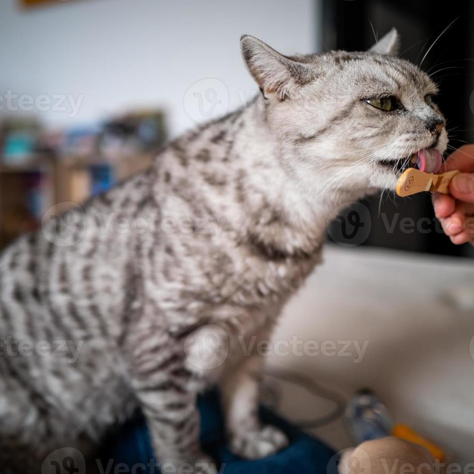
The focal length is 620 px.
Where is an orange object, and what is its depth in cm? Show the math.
Pixel: (418, 440)
Edges: (393, 426), (445, 457)
Span in pixels = √((445 − 393)² + (457 − 426)²) = 61 px
Physical span ≈ 4.4 cm
Distance = focal length × physical span / span in pixels = 620 × 4.4 / 61 = 44.7 cm
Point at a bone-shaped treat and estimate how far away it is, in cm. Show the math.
Pixel: (423, 182)
Edges: (396, 184), (458, 172)
Span in pixels = √((458 − 396)² + (184 − 172)²) = 63 px
Physical span ≈ 3.8 cm
Distance = focal length × physical span / span in pixels = 620 × 3.8 / 63 = 37.4 cm
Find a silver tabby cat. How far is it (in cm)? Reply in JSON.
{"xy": [177, 271], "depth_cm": 44.4}
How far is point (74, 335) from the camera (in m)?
0.49
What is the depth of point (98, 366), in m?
0.50
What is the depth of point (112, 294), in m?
0.48
